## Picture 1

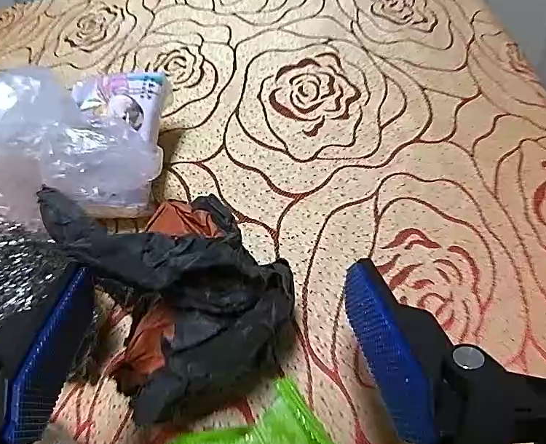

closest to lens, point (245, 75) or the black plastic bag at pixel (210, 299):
The black plastic bag at pixel (210, 299).
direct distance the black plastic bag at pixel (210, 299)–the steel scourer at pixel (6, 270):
73 mm.
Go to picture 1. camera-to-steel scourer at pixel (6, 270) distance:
131 mm.
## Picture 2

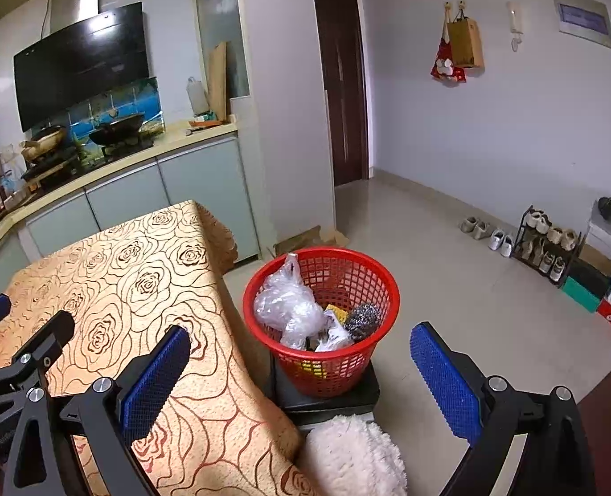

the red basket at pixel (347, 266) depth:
430 mm.
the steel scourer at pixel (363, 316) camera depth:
372 mm.
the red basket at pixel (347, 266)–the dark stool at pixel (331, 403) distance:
229 mm.
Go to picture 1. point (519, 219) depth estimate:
195 mm.
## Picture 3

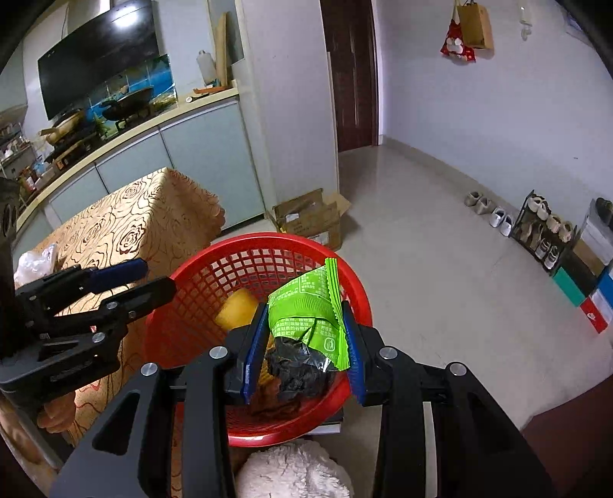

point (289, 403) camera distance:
228 mm.
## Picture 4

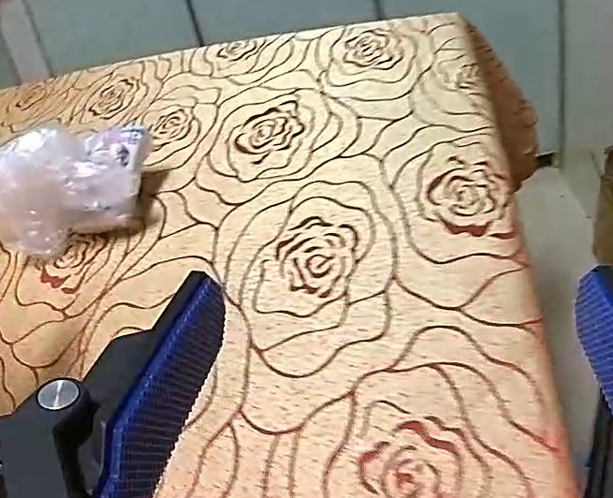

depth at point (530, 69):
1117 mm.
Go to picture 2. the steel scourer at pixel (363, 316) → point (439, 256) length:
1261 mm.
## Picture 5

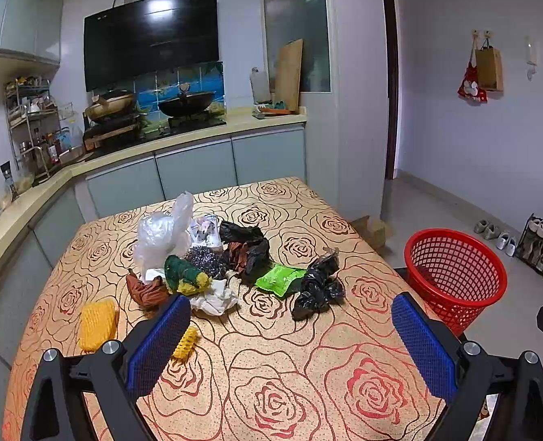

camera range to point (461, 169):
1629 mm.
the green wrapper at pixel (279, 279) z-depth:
317 mm.
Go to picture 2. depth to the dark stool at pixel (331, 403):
398 mm.
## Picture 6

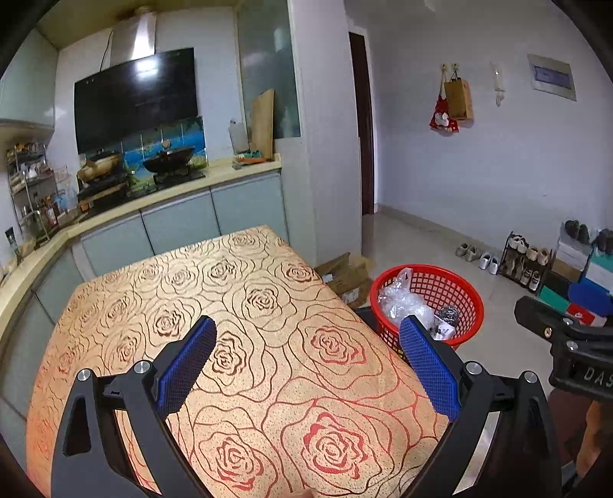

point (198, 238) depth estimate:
1085 mm.
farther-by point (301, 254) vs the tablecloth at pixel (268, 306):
955 mm.
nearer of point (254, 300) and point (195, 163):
Point (254, 300).
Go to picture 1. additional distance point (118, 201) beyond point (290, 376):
27 mm.
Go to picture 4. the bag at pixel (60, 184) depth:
336 mm.
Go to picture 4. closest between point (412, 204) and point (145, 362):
Point (145, 362).
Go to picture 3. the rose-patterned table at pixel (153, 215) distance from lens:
329 mm.
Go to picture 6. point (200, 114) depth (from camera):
1270 mm.
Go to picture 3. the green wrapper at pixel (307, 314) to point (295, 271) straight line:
165 mm.
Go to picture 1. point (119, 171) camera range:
176 mm.
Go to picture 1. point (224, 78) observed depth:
273 mm.
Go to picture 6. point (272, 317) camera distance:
347 mm.
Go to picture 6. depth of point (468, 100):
1167 mm.
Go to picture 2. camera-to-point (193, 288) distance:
375 mm.
